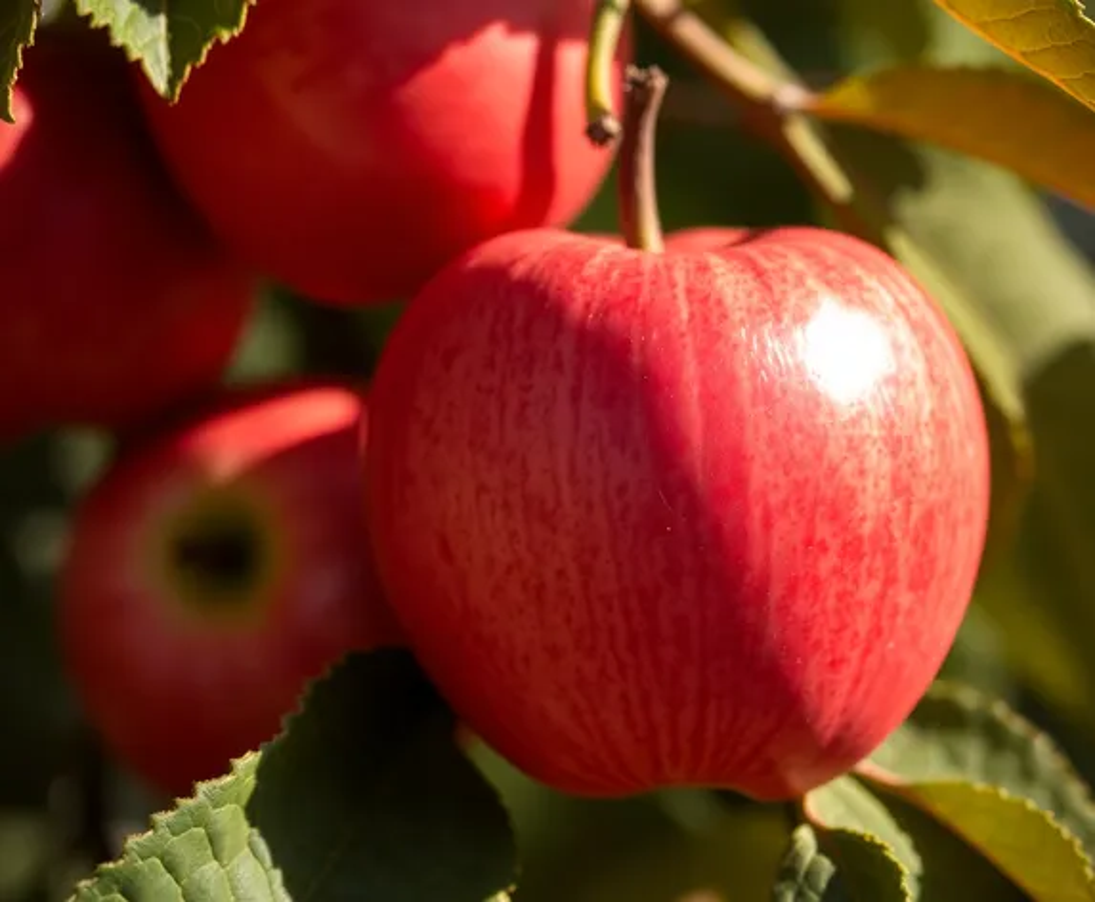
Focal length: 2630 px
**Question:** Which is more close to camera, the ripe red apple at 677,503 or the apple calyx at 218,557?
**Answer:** The ripe red apple.

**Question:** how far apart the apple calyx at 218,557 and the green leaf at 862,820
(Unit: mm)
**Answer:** 98 millimeters.

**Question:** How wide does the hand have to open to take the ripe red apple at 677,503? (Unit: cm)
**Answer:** 7.2 centimeters.

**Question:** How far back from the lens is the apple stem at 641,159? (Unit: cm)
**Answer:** 33.3 centimeters.

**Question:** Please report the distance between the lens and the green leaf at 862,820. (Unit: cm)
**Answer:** 34.3 centimeters.

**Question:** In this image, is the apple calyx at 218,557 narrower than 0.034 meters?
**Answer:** Yep.

